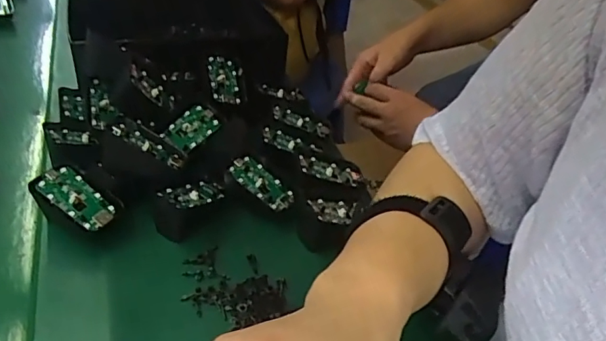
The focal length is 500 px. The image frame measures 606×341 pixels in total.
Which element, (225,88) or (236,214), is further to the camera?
(225,88)

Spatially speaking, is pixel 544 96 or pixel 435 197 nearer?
pixel 544 96

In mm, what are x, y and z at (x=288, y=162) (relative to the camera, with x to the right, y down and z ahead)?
(-15, -7, 473)

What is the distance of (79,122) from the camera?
1.577 ft

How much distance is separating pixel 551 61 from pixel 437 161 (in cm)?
10.5

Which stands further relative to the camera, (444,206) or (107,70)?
(107,70)

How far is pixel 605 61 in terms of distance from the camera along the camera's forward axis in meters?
0.222

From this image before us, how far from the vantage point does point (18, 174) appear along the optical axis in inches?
18.27

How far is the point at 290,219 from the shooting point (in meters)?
0.429

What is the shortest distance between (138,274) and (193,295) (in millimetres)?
47

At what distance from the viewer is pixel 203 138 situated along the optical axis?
0.469 m

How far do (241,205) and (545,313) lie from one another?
274 millimetres

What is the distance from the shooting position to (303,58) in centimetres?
118.8

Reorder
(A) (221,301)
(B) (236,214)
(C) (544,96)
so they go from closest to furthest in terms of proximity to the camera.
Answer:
(C) (544,96) < (A) (221,301) < (B) (236,214)

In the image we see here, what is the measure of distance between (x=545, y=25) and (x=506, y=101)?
41mm

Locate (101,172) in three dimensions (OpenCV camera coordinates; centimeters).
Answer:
(-16.5, 0.2, 40.4)

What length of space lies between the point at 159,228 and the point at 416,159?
0.211 meters

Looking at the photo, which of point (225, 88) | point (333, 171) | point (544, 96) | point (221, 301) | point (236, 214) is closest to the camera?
point (544, 96)

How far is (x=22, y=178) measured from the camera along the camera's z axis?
0.458m

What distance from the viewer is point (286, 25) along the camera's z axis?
1075 millimetres

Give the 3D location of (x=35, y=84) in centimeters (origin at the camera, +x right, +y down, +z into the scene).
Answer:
(-33.5, -10.7, 62.4)

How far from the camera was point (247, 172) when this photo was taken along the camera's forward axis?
44.7cm

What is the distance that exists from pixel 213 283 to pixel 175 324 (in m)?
0.043
